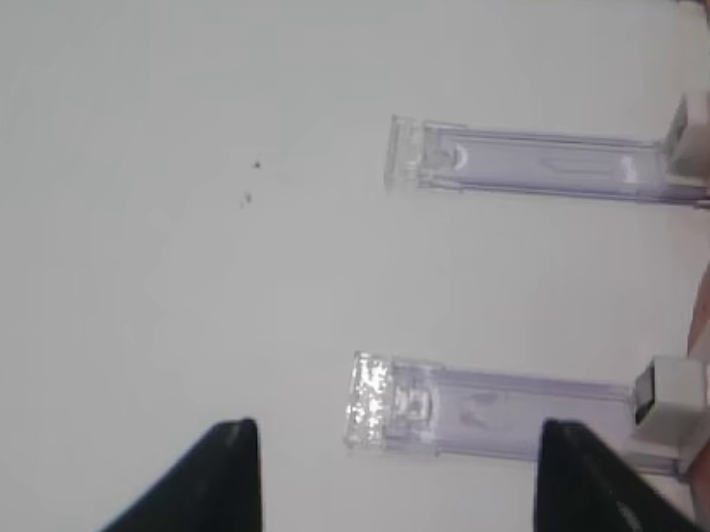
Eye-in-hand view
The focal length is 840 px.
Tell me the distance between the camera and the spot at (705, 292). Measure in millimeters. A rough figure will do.
298 mm

Determine whether the spot at (130, 251) is located at a distance greater than 300 mm from the camera. (yes/no)
Yes

Which has the larger depth value, the spot at (633, 405) or the spot at (85, 107)?
The spot at (85, 107)

Is the spot at (372, 489) farther from the camera than the spot at (703, 0), or is it the other way around?
The spot at (703, 0)

What is the distance between the camera and the spot at (439, 14) (millimeters)? A rough figure will do.
454 mm

